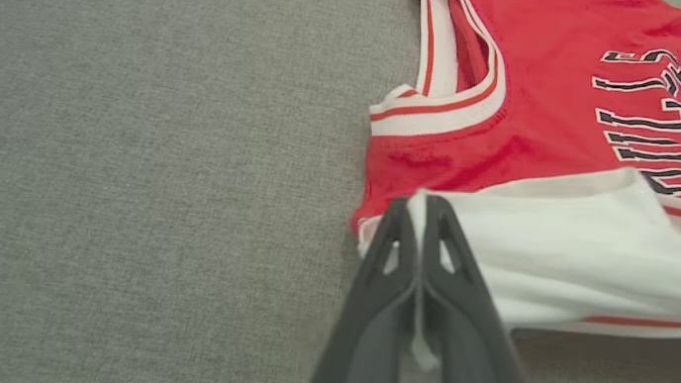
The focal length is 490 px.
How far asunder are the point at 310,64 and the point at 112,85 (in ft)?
0.32

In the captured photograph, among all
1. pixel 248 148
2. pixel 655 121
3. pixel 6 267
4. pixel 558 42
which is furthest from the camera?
pixel 558 42

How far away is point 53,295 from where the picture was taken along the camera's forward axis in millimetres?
194

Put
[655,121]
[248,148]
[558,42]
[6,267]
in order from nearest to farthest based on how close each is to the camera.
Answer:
1. [6,267]
2. [248,148]
3. [655,121]
4. [558,42]

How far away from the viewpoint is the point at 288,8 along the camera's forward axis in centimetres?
29.8

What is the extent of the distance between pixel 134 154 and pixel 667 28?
1.202 feet

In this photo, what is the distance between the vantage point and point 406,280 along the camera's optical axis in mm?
79

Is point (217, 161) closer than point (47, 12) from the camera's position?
Yes

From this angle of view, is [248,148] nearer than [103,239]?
No

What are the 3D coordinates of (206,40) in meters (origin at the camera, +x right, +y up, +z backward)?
(-0.072, 0.083, -0.274)

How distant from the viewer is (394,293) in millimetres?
76

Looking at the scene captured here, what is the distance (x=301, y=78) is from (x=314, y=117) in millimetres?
28

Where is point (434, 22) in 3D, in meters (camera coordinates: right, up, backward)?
(0.059, 0.106, -0.295)

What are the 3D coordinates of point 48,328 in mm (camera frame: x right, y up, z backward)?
(-106, -50, -188)

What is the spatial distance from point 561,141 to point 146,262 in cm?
20.4

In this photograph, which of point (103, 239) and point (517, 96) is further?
point (517, 96)

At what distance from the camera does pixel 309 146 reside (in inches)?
9.38

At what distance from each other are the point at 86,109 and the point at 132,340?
114mm

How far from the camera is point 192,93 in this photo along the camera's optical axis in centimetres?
25.0

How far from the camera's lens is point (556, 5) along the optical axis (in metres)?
0.33

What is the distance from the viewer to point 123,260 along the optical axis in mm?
202

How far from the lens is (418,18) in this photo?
0.31 m

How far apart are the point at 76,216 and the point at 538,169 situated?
0.21 metres
